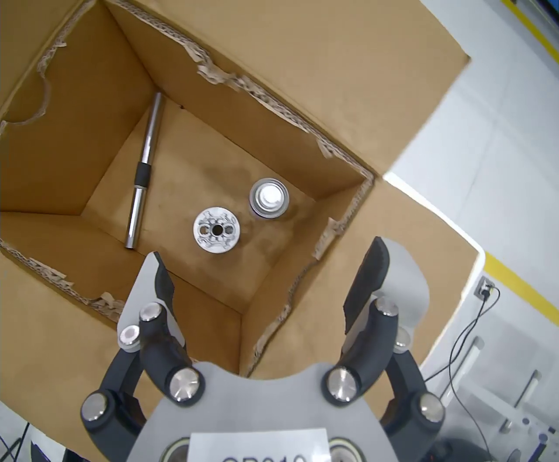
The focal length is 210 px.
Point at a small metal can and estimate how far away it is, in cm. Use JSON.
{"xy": [268, 198], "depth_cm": 28.3}
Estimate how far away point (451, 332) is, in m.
1.027
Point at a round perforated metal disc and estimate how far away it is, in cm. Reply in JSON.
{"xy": [215, 230], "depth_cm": 28.3}
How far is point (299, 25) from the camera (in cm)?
16.1
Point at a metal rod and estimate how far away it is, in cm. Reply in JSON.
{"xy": [143, 176], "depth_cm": 30.0}
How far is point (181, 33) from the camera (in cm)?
17.1
